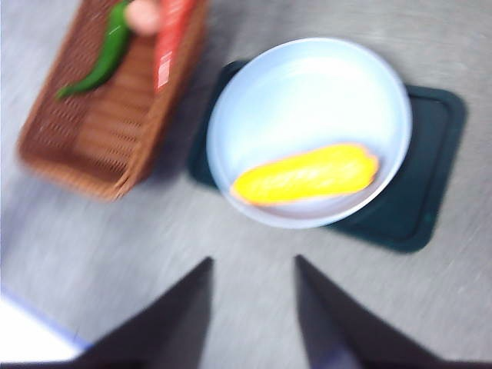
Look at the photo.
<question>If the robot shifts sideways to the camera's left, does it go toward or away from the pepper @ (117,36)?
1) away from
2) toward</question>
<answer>2</answer>
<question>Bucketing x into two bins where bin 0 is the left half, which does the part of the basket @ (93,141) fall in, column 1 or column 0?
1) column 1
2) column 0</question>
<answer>2</answer>
